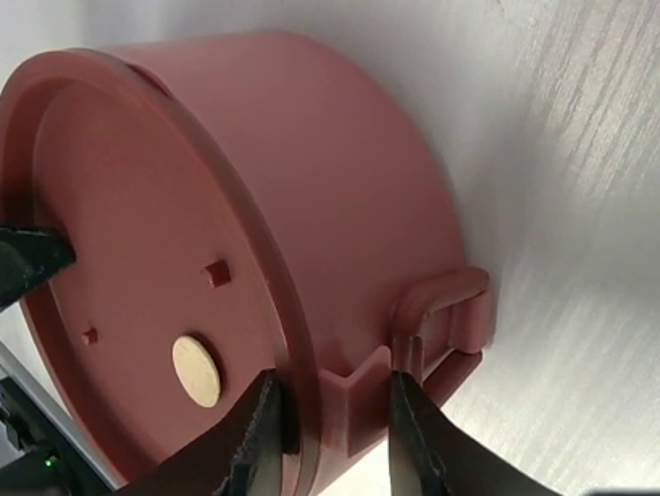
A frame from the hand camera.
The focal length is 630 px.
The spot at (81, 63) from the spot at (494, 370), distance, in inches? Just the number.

5

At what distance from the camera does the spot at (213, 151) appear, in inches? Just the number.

5

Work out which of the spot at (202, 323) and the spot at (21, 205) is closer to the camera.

spot at (202, 323)

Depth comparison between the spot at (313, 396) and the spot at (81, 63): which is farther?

spot at (81, 63)

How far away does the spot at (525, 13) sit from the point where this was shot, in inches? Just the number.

6

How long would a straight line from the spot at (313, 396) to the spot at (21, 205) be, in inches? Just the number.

5

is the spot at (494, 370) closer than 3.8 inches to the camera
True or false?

false

